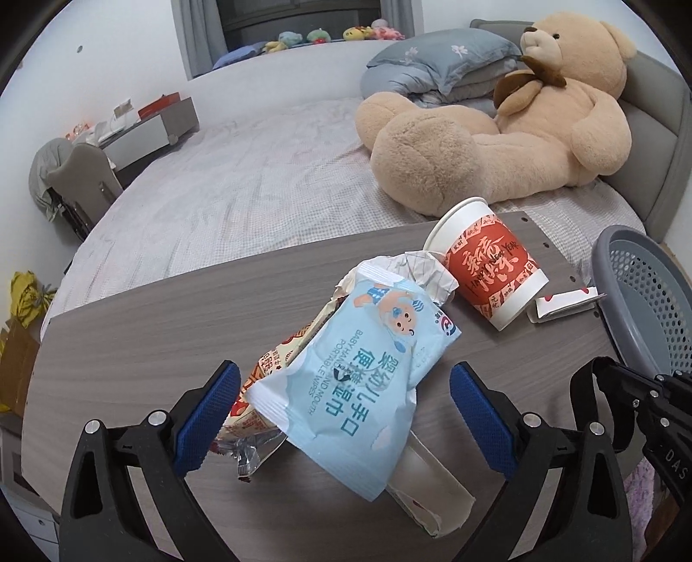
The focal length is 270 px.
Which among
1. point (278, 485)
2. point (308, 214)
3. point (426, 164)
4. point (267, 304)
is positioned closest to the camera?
point (278, 485)

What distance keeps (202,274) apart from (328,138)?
713 millimetres

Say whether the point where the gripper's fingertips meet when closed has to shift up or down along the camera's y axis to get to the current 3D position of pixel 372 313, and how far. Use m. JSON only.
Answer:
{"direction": "up", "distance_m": 0.024}

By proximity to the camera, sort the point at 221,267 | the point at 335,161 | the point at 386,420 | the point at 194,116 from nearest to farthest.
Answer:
the point at 386,420 → the point at 221,267 → the point at 335,161 → the point at 194,116

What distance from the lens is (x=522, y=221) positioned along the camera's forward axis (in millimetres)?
258

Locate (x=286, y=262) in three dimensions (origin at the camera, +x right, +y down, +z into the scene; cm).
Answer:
(-5.7, -2.6, 24.8)

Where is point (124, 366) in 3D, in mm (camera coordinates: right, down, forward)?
(-218, 75, 185)

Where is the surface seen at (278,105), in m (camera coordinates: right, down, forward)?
(-0.408, -1.108, 1.275)

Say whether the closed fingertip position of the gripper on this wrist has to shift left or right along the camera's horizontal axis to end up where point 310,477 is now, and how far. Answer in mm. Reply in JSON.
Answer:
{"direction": "left", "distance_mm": 21}

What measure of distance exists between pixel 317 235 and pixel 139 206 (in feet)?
2.343

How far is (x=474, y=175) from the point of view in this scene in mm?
329

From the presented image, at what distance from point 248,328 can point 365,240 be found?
136mm

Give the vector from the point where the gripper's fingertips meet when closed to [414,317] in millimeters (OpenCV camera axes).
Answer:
(35, -21, 1)

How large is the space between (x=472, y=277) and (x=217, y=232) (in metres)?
0.467

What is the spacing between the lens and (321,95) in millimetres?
1270

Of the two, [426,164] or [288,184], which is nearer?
[426,164]

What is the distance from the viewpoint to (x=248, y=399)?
11.1 centimetres

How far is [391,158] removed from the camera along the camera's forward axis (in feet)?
1.087

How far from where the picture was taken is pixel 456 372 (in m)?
0.107

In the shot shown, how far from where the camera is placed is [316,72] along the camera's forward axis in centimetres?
115.4

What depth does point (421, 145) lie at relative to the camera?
0.304m

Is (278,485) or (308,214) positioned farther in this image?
(308,214)

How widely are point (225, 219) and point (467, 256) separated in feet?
1.604

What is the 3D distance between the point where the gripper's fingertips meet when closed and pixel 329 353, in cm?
2.7

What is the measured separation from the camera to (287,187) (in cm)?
54.9

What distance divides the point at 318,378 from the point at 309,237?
0.346 metres
